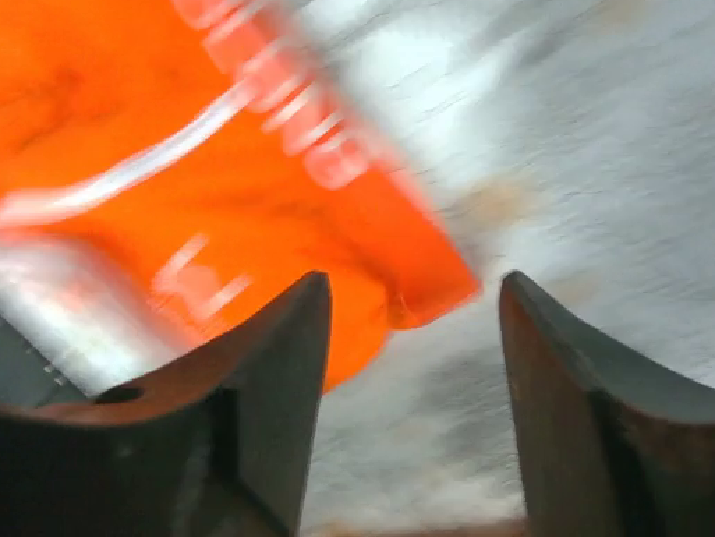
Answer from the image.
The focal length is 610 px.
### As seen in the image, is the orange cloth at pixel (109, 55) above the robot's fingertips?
Yes.

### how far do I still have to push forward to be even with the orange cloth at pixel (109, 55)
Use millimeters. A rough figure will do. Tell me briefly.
About 134 millimetres along the axis.

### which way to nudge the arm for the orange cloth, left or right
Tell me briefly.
Left, judging by the image.

